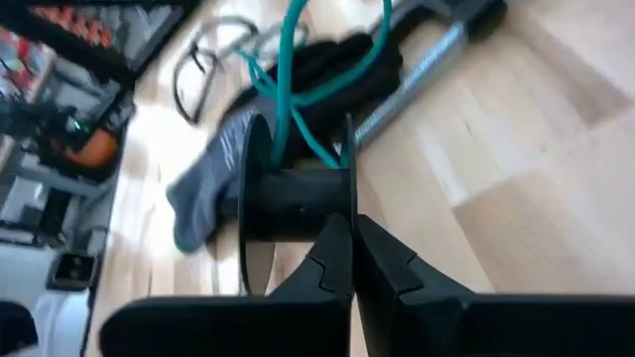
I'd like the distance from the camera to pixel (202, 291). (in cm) 27.8 cm
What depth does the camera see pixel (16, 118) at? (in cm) 69.4 cm
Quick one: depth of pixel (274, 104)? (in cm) 24.3 cm
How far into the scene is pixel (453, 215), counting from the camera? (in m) 0.166 m
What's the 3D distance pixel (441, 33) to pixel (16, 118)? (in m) 0.882 m
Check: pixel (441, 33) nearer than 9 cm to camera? No
